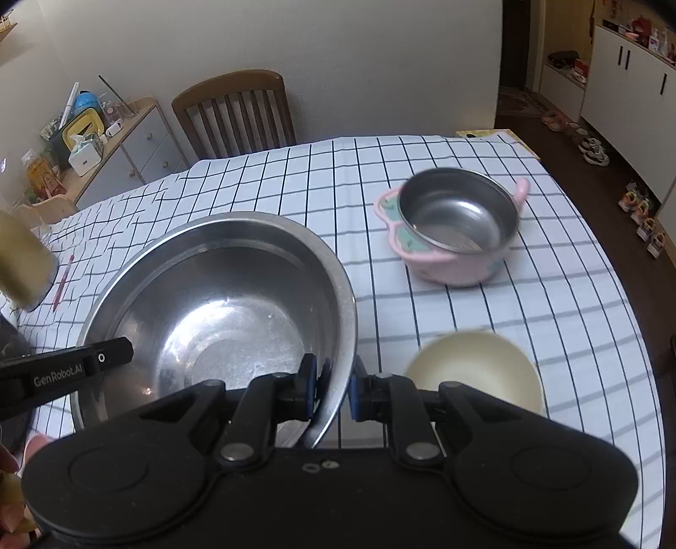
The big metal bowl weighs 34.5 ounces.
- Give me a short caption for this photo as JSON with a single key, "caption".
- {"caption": "Bowls on a table with a checked cloth"}
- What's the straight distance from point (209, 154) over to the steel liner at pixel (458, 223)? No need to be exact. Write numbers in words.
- one hundred fourteen centimetres
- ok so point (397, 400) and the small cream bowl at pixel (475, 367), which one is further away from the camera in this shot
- the small cream bowl at pixel (475, 367)
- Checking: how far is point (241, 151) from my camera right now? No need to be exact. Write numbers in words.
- one hundred twelve centimetres
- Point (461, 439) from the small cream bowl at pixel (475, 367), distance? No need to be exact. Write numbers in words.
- twenty-one centimetres
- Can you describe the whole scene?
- A table covered with a white cloth with dark grid lines holds a big metal bowl, a pink bowl with a metal inside and a cream bowl. A black gripper reaches in from the bottom of the view. Behind the table are a wooden chair and a cluttered cabinet, with shoes on the floor by white cupboards to the right.
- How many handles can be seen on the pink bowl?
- Two handles
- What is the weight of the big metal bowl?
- 34.5 ounces
